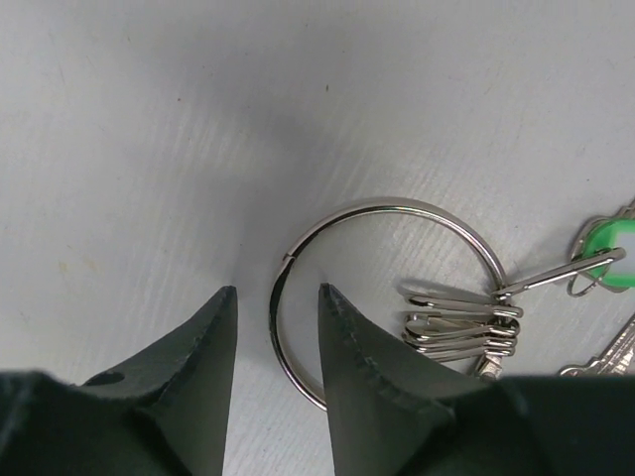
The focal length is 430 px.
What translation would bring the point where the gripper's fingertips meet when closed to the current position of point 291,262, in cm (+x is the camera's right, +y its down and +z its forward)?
(0.5, -1.1, 0.3)

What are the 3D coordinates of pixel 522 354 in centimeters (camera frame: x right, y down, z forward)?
(7.2, 4.1, 15.7)

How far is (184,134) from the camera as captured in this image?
14.3cm

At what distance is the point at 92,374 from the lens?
0.162 metres

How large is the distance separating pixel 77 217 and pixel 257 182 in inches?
2.69

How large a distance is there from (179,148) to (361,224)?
2.68 inches

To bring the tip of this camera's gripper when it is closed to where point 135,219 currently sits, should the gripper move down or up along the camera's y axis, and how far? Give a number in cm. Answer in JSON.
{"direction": "up", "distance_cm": 2.6}

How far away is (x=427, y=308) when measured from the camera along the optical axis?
0.154 m

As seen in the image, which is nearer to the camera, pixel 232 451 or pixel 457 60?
pixel 457 60

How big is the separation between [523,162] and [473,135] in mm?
18

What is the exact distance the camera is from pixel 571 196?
0.145 meters

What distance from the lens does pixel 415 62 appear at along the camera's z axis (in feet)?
0.452

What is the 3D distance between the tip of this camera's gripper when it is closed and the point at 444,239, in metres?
0.060

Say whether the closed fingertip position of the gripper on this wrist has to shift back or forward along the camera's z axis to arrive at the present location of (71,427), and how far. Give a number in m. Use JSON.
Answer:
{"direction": "back", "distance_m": 0.114}

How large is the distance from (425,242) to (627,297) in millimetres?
70

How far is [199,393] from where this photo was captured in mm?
70

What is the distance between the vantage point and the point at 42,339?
0.160m

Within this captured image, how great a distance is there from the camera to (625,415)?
0.033m

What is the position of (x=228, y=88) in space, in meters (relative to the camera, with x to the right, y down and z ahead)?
(-0.030, -0.050, 0.140)

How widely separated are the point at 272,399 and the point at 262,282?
4.7cm

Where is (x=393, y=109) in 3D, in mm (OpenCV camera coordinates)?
(24, -41, 141)

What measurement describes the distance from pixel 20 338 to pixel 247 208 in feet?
0.353

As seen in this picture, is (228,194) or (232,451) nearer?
(228,194)

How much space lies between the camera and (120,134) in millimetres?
144
